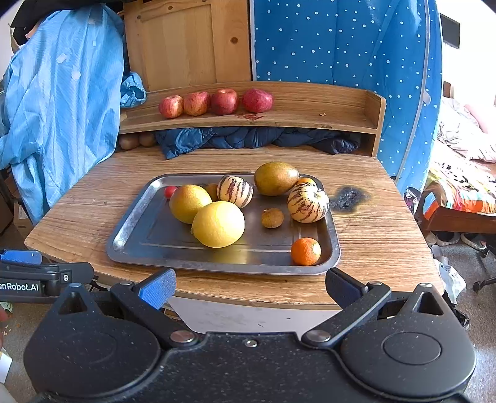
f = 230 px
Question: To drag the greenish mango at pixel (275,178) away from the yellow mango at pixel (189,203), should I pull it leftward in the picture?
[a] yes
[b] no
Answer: [b] no

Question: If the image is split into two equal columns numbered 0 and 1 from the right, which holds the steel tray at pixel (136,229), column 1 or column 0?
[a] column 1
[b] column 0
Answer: [a] column 1

